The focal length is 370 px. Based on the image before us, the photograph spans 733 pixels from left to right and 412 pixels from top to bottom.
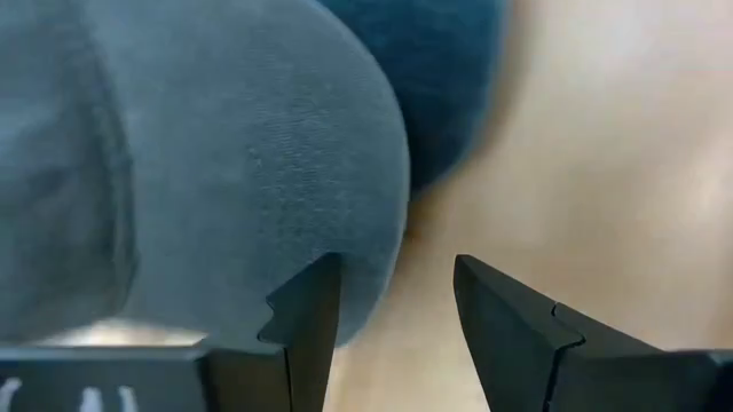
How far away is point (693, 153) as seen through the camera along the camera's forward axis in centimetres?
10.8

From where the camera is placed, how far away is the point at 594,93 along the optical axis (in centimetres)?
11.9

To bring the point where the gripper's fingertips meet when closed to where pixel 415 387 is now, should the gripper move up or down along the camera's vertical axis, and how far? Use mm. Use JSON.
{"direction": "down", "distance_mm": 54}

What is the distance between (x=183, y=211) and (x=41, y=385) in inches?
4.72

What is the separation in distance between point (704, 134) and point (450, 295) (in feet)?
0.31

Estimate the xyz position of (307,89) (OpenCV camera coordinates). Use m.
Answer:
(-0.021, -0.040, 0.125)

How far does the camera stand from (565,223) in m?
0.12

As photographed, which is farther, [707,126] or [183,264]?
[183,264]

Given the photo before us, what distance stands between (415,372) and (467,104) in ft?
0.35

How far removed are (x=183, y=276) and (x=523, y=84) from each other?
5.83 inches

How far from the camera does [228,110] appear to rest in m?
0.14

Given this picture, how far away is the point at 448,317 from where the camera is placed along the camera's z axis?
5.67 inches

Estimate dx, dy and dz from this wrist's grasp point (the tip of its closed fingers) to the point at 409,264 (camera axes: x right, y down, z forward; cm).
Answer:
(0.6, 0.4, 4.2)

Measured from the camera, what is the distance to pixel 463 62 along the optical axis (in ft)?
0.42

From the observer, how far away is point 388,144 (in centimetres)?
12.1

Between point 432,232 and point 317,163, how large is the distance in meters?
0.05

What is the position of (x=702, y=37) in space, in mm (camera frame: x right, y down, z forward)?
(96, -50, 106)

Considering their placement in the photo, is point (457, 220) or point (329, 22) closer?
point (329, 22)

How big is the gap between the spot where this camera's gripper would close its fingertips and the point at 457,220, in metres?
0.04

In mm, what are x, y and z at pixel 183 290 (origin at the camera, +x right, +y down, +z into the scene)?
(-75, 33, 148)

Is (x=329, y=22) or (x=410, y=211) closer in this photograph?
(x=329, y=22)

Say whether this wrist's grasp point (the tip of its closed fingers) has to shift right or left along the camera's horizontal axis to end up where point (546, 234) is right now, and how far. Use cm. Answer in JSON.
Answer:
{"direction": "right", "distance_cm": 5.1}

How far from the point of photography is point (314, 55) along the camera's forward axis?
0.398 ft

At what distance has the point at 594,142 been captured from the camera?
11.9cm

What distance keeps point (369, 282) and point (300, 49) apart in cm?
8.0
